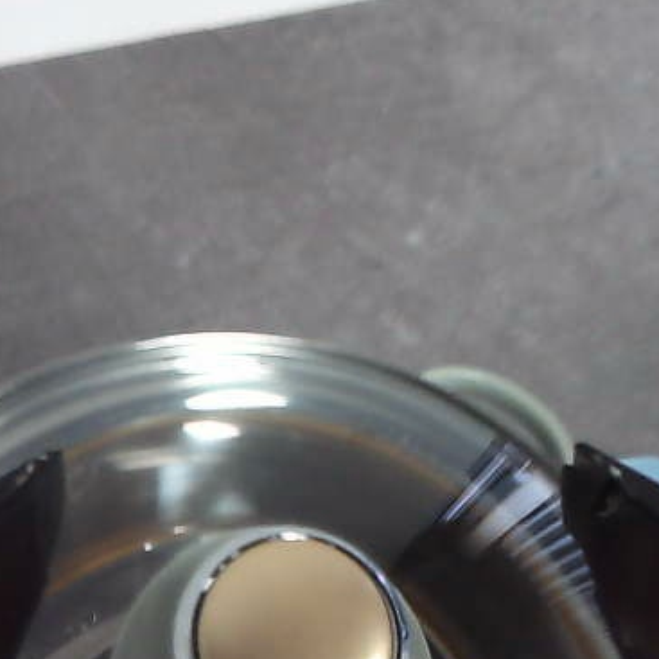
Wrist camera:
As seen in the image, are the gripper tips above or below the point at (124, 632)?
Above
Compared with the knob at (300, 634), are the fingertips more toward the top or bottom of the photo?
Top
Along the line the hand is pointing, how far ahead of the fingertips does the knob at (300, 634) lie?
Roughly 0.4 in
